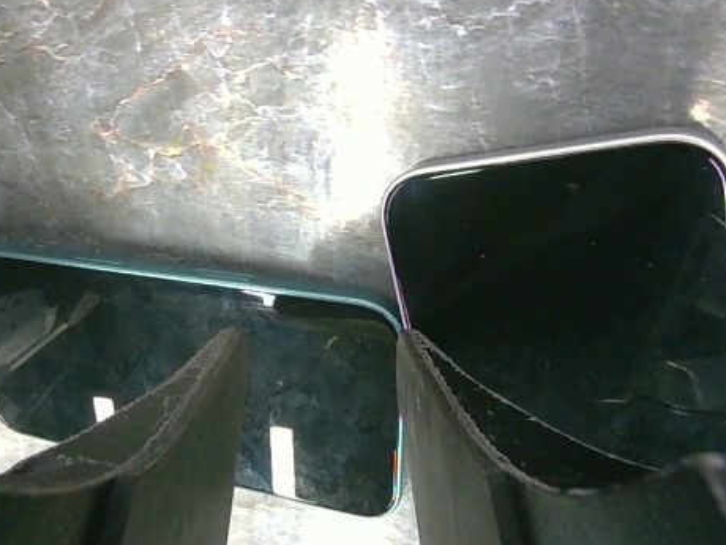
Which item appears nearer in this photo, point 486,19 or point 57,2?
point 486,19

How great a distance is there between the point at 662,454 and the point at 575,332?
0.035m

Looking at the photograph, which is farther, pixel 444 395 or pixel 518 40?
pixel 518 40

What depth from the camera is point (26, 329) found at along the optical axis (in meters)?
0.197

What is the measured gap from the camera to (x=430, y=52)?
0.132 meters

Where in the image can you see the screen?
[175, 353]

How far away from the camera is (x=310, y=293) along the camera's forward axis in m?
0.158

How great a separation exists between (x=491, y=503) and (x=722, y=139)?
91mm

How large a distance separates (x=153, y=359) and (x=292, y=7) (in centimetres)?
10.9

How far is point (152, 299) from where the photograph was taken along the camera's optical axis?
175mm

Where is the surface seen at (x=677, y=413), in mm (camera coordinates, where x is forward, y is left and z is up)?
(137, -68, -30)

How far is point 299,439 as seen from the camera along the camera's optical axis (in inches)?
6.96

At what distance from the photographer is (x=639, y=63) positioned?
0.120m

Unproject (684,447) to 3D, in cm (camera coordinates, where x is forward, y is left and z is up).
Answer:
(14.0, -7.1, -3.9)

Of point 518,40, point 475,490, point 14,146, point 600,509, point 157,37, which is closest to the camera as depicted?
point 600,509

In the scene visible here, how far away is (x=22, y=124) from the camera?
0.591 ft

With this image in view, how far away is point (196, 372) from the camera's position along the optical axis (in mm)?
113
